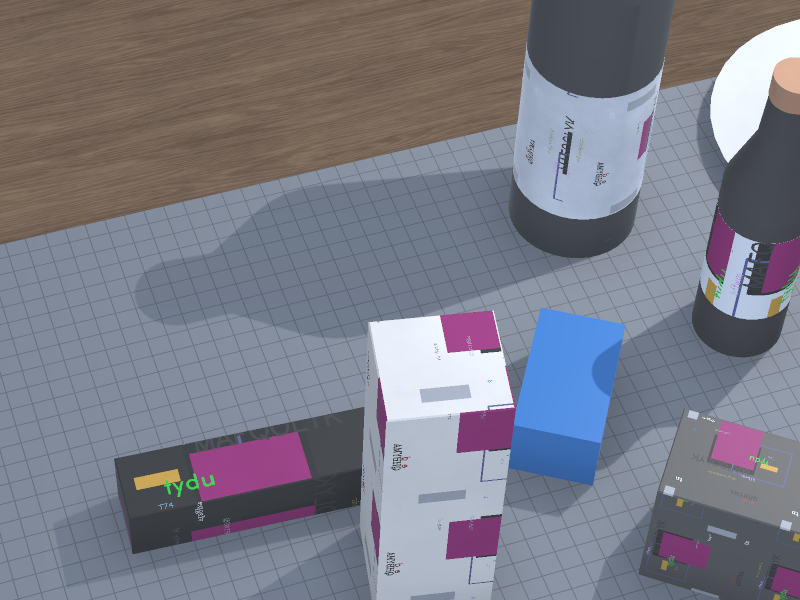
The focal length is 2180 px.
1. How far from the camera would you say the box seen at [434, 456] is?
Maybe 1.17 m.
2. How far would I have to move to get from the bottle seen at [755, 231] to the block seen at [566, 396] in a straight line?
Approximately 0.15 m.
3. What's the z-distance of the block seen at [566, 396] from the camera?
Roughly 1.35 m from the viewpoint.
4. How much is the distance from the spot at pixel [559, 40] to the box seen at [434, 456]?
Roughly 0.30 m.
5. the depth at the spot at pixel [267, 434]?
Around 1.33 m.
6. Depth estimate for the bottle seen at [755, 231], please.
Roughly 1.34 m.
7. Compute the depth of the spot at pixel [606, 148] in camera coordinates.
Approximately 1.40 m.
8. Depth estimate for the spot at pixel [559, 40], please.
Roughly 1.34 m.
